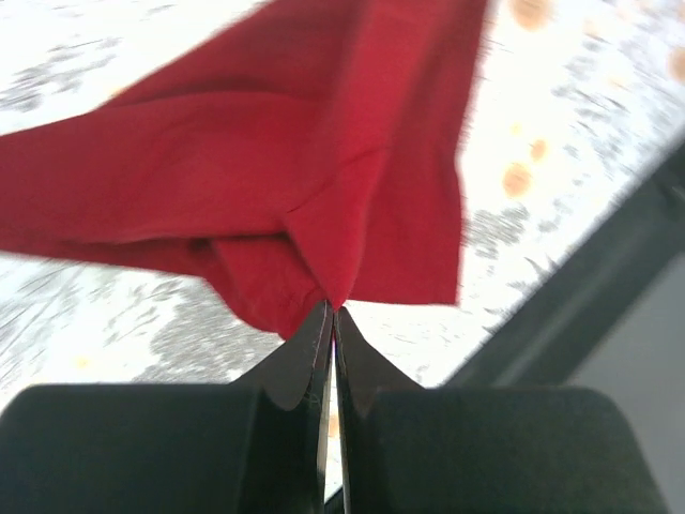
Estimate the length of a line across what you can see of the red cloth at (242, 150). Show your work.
True span ≈ 24.9 cm
Edges: (242, 21), (242, 317)
Span in pixels = 317 - 21 = 296 px
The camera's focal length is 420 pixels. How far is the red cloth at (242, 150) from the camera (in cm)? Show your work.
Distance = focal length · true span / span in pixels = 420 · 24.9 / 296 = 35.3 cm
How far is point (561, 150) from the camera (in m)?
0.450
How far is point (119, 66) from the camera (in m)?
0.326
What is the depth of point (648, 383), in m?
0.532
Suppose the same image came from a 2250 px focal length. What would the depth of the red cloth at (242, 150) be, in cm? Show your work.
Distance = focal length · true span / span in pixels = 2250 · 24.9 / 296 = 189.3 cm
